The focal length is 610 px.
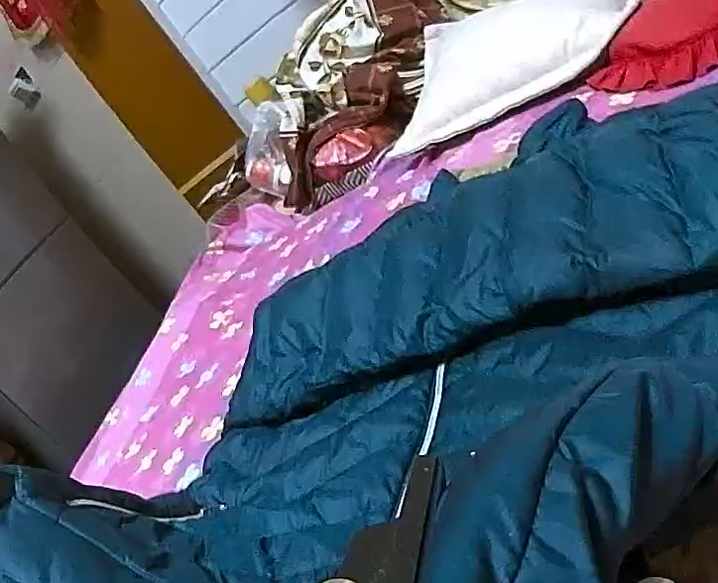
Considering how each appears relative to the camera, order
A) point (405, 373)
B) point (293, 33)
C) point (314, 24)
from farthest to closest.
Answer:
point (293, 33), point (314, 24), point (405, 373)

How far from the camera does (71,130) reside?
1861mm

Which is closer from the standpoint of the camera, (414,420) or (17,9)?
(414,420)

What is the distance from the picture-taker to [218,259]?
1.245 metres

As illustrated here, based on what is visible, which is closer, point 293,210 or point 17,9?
point 293,210

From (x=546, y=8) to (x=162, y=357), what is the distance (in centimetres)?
83.8

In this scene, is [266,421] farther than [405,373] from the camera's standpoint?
Yes

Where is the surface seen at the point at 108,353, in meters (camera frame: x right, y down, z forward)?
(-0.736, 0.169, 1.672)

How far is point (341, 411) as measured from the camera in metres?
0.474

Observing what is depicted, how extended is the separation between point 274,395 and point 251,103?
1.227 meters

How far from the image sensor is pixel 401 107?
113.7 cm

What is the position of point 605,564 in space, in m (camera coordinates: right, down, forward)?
(0.034, 0.039, 0.076)

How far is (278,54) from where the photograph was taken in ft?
4.790

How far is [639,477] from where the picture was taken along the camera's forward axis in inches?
3.58

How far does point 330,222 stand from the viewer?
0.988 meters

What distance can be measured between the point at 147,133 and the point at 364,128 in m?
0.871

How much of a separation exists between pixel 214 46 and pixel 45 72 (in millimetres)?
711

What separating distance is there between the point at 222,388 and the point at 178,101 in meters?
1.124

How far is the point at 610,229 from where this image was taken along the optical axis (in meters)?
0.340

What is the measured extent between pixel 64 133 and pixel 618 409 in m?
2.151

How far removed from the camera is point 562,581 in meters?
0.073

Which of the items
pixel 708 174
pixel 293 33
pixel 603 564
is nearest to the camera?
pixel 603 564

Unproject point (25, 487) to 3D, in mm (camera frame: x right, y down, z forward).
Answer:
(-219, 118, 335)
